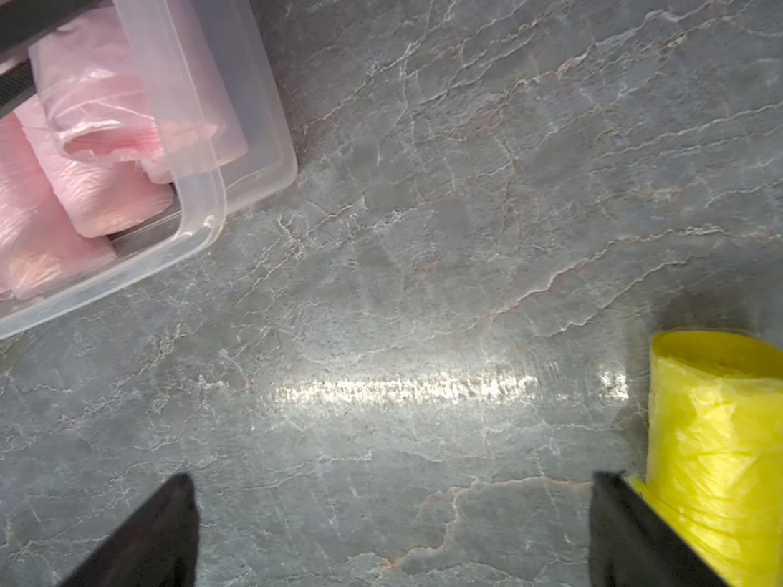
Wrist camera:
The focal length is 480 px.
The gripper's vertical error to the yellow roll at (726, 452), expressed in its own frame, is 5.1 cm down.
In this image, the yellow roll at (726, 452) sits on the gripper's right.
